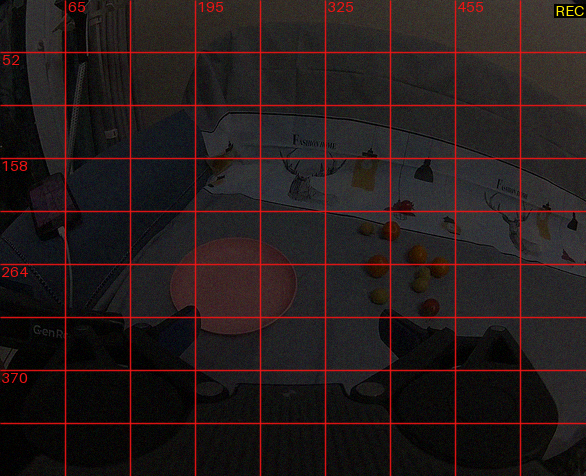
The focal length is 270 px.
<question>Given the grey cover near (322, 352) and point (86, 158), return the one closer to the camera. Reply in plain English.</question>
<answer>the grey cover near (322, 352)</answer>
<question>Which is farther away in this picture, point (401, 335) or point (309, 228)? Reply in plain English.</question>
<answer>Point (309, 228), it's more distant.</answer>
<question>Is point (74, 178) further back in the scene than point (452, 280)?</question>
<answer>No</answer>
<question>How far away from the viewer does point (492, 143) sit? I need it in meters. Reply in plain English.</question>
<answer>I'd say 0.584 m.</answer>
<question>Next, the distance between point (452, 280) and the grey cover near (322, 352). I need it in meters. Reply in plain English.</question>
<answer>About 0.307 m.</answer>
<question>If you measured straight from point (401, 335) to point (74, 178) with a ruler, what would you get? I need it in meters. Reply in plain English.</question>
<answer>That's roughly 0.539 m.</answer>
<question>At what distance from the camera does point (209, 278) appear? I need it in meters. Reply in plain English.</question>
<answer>Point (209, 278) sits about 0.439 m away.</answer>
